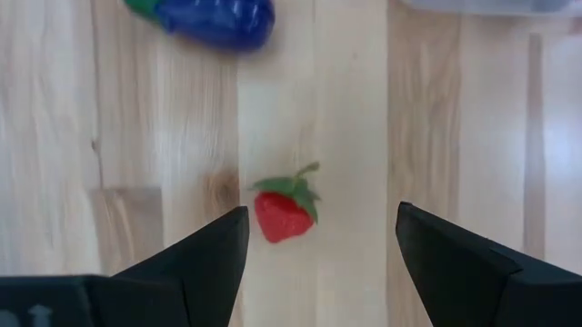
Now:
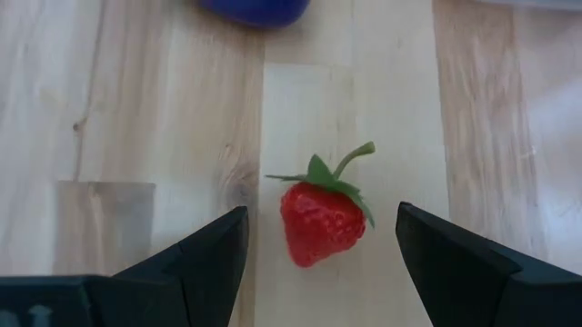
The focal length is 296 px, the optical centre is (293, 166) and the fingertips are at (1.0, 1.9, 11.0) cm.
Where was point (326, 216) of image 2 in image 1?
[285, 216]
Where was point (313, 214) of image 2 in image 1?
[277, 214]
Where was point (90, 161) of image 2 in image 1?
[109, 172]
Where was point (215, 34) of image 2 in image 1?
[194, 57]
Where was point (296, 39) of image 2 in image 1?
[264, 56]
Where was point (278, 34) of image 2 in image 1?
[249, 52]
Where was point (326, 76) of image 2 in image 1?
[291, 88]
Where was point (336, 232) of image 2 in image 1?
[292, 226]
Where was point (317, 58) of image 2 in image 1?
[284, 72]
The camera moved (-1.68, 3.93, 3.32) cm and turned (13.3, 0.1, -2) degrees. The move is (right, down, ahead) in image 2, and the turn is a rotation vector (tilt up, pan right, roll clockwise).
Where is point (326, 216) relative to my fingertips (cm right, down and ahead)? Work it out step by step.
Match in image 1: (285, 216)
Lens distortion: small
Corrected for the turn = (285, 216) rotated by (-13.3, -0.1, 2) degrees = (281, 291)
Parallax in y = 291 - 216 = 75 px
Pixels from centre = 291 - 166 = 125 px
Depth = (focal length * move down - pixels from centre * move ahead) / parallax = (296 * 3.93 - 125 * 3.32) / 75 = (1163.28 - 415) / 75 = 748.28 / 75 = 10.0 cm
Right of the camera = (x - centre x) * depth / focal length = (326 - 293) * 10.0 / 296 = 1.1 cm
Down from the camera = (y - centre y) * depth / focal length = (216 - 166) * 10.0 / 296 = 1.7 cm
Offset = (right, down, depth) - fingertips = (1.1, 1.7, 10.0) - (1.0, 1.9, 11.0) = (0.1, -0.2, -1.0) cm
Between the fingers? yes
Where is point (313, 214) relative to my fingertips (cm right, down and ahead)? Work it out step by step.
Match in image 1: (277, 214)
Lens distortion: small
Corrected for the turn = (277, 214) rotated by (-13.3, -0.1, 2) degrees = (272, 288)
Parallax in y = 288 - 214 = 74 px
Pixels from centre = 288 - 166 = 122 px
Depth = (focal length * move down - pixels from centre * move ahead) / parallax = (296 * 3.93 - 122 * 3.32) / 74 = (1163.28 - 405.04) / 74 = 758.24 / 74 = 10.2 cm
Right of the camera = (x - centre x) * depth / focal length = (313 - 293) * 10.2 / 296 = 0.7 cm
Down from the camera = (y - centre y) * depth / focal length = (214 - 166) * 10.2 / 296 = 1.7 cm
Offset = (right, down, depth) - fingertips = (0.7, 1.7, 10.2) - (1.0, 1.9, 11.0) = (-0.3, -0.2, -0.8) cm
Between the fingers? yes
